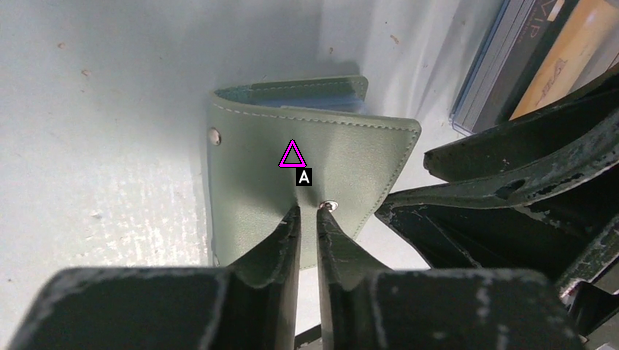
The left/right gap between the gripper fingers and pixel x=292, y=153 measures 0.6cm to the left.
